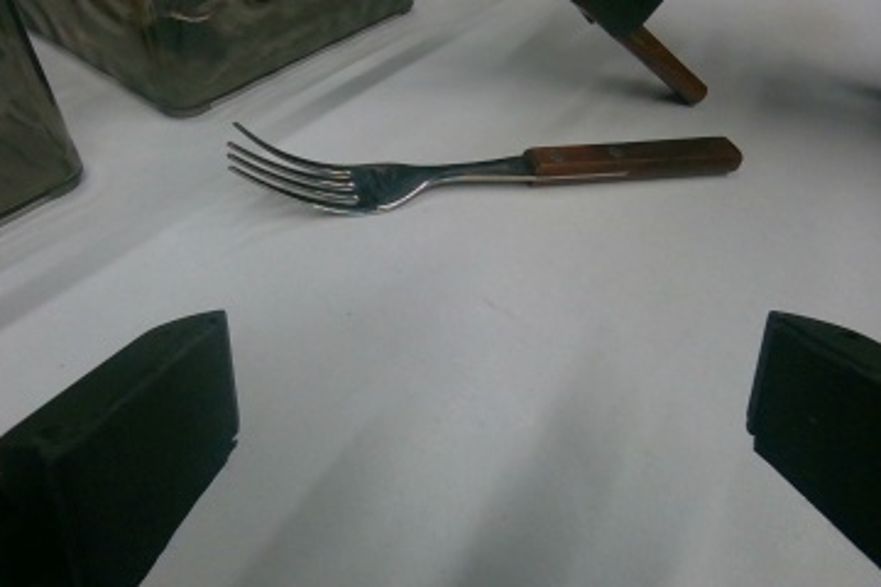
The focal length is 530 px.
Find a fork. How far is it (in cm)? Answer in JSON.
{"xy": [475, 172], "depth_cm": 19.4}
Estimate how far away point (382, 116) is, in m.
0.214
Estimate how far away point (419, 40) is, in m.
0.258
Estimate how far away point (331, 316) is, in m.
0.151
